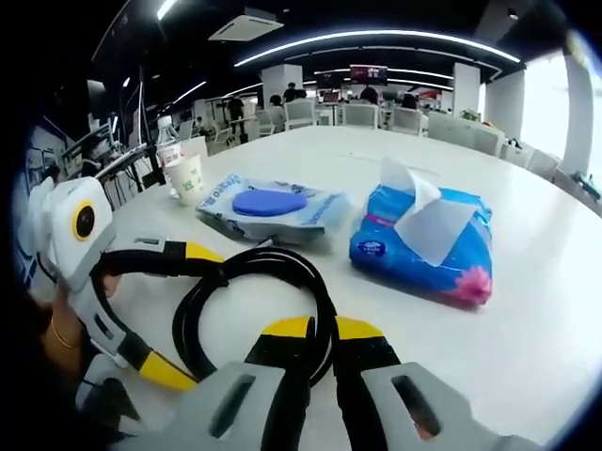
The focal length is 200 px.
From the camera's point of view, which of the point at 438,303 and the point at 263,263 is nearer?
the point at 438,303

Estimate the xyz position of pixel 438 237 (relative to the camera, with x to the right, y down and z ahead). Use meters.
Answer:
(0.095, 0.006, 0.135)

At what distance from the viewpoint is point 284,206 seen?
0.794 feet

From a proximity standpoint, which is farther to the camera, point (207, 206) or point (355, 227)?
point (207, 206)

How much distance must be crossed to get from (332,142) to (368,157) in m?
0.227

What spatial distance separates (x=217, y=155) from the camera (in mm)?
672

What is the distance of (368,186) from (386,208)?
0.169m

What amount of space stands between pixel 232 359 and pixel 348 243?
6.19 inches

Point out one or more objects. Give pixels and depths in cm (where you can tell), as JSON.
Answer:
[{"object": "black cable coil", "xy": [235, 282]}, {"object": "water bottle", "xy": [166, 136]}, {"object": "blue tissue pack", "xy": [423, 244], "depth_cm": 14.2}, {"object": "paper cup", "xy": [188, 178], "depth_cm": 28.9}, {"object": "blue lid", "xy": [268, 205], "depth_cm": 24.7}]

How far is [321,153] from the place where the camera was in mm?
525

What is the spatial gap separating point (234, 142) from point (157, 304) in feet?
13.893

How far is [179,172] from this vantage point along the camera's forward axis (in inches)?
10.78

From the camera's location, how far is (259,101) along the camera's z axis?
4219 millimetres

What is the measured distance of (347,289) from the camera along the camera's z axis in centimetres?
16.2

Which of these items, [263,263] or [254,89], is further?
[254,89]

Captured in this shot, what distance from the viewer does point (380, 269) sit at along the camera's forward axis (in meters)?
0.161

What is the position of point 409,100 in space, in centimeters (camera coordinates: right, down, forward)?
(164.0, -229.0, 269.1)

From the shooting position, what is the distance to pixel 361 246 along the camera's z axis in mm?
164
